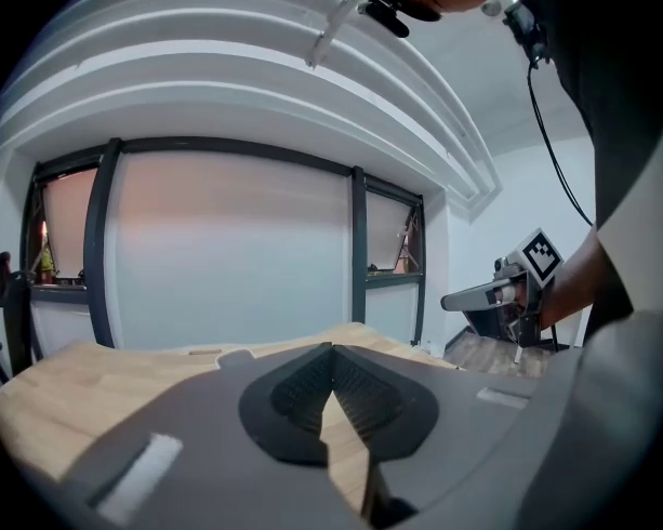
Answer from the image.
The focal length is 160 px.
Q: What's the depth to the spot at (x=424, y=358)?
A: 46.0 cm, roughly.
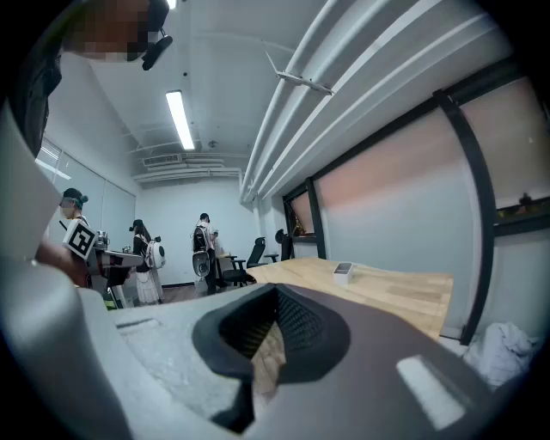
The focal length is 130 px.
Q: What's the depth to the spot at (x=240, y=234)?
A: 327.2 cm, roughly.
